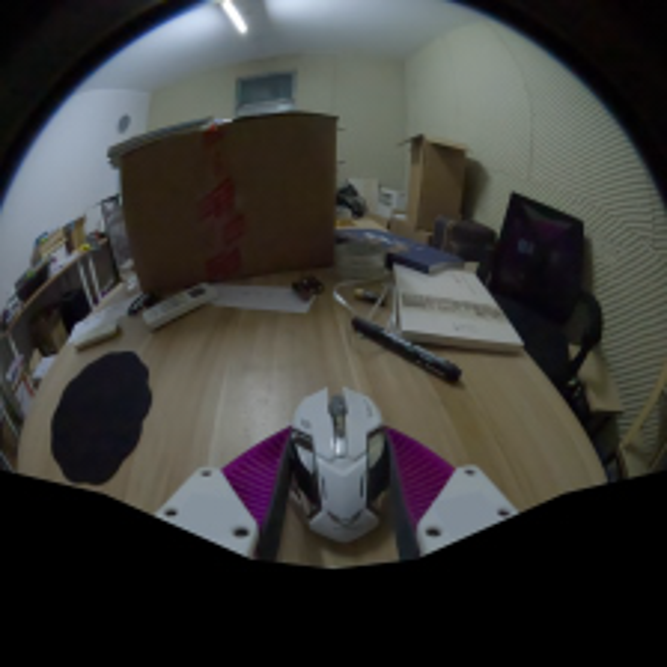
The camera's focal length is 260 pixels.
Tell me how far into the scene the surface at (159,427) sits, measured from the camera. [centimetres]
about 19.6 centimetres

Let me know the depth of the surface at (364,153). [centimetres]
about 294.2 centimetres

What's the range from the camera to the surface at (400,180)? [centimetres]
about 318.3 centimetres

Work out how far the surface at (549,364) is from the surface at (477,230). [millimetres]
about 996 millimetres

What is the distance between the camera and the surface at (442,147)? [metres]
about 1.458 metres

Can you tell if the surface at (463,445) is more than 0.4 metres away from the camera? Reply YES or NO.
NO

